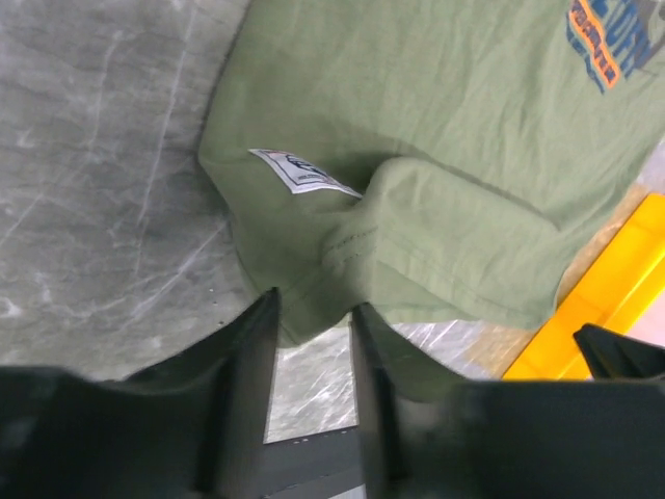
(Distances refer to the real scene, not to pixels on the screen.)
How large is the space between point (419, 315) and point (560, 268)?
245mm

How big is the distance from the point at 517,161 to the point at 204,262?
0.237 meters

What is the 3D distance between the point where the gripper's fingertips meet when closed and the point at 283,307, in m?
0.019

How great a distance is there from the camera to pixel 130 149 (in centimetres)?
15.0

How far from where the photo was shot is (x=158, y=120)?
15.0 centimetres

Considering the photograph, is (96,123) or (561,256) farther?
(561,256)

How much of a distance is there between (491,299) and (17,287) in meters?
0.394

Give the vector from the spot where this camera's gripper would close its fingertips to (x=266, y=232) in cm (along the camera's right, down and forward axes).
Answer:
(-2.0, -2.6, 1.3)

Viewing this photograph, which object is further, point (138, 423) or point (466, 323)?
point (466, 323)

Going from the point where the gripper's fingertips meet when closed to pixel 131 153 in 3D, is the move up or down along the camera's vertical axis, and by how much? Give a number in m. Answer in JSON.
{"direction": "up", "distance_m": 0.055}

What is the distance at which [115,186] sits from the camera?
0.505 feet

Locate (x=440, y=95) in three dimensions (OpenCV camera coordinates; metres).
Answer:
(0.060, -0.086, 0.222)

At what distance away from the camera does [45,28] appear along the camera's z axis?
119 mm

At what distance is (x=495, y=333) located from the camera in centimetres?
49.9

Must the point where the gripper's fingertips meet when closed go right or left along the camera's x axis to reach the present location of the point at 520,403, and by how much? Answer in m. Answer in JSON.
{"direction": "right", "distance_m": 0.021}

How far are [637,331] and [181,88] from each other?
33.64 inches

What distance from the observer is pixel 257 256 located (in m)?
0.165

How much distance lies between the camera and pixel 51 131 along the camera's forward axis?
0.133 m

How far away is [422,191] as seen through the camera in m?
0.249

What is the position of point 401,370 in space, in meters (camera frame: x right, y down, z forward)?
(0.014, 0.023, 0.080)

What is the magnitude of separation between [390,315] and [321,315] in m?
0.177

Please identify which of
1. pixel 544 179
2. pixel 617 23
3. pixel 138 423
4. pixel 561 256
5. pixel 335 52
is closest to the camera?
pixel 138 423

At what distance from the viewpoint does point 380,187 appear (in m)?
0.204

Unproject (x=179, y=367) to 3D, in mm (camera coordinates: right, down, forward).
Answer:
(-30, 23, 79)

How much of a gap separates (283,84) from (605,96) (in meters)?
0.302

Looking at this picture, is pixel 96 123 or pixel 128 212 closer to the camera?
pixel 96 123

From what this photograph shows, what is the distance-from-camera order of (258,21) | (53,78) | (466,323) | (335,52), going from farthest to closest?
(466,323) > (335,52) > (258,21) > (53,78)
